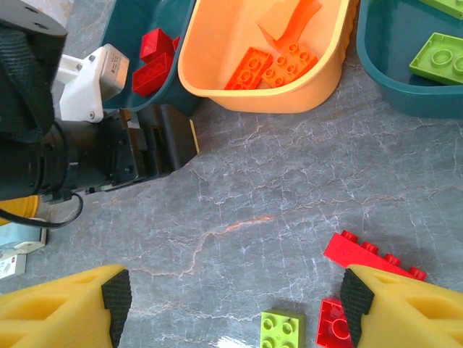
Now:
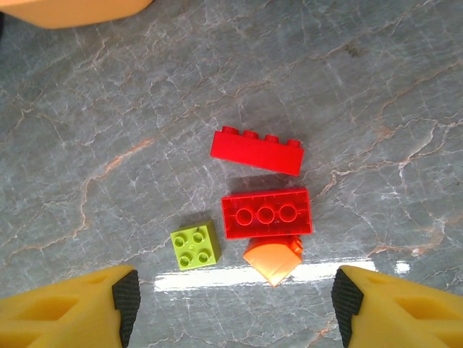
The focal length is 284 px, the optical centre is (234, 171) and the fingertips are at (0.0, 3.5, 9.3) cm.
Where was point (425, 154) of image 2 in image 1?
out of view
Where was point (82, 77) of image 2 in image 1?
[232, 150]
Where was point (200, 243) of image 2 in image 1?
[287, 335]
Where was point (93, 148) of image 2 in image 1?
[221, 208]
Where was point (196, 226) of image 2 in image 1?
[288, 316]
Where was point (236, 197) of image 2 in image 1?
[338, 305]
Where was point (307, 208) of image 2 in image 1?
out of view
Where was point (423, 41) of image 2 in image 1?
out of view
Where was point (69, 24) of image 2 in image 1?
[238, 109]
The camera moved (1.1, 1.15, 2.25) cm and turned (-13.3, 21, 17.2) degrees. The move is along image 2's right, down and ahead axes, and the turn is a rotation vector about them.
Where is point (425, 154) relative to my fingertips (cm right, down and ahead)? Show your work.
In image 1: out of view, so can't triangulate
Depth by eye ~ 20.4 cm
Right of the camera ~ 13.9 cm
Down from the camera ~ -1.2 cm
Offset = (right, down, depth) - fingertips = (13.9, -1.2, 20.4) - (0.0, 3.5, 9.3) = (13.9, -4.7, 11.1) cm
Would closing now pinch that exact spot? no
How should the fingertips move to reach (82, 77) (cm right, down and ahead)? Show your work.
In image 1: (232, 150)
Lens distortion: small, but there's too little parallax to triangulate reliably
Depth by eye ~ 25.3 cm
Right of the camera ~ -13.7 cm
Down from the camera ~ -8.4 cm
Offset = (right, down, depth) - fingertips = (-13.7, -8.4, 25.3) - (0.0, 3.5, 9.3) = (-13.7, -11.9, 16.0) cm
Would closing now pinch that exact spot? no
